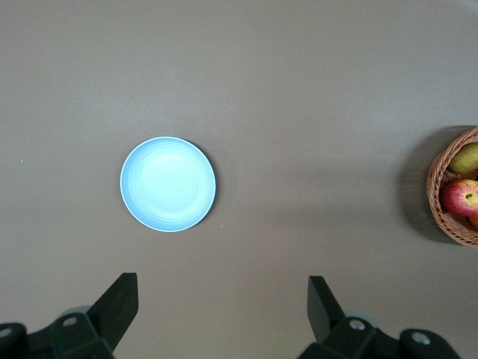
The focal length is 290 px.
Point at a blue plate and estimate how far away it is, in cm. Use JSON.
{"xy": [168, 185], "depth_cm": 61.6}
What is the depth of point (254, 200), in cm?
62.0
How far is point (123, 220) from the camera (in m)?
0.634
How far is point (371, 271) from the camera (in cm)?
63.6
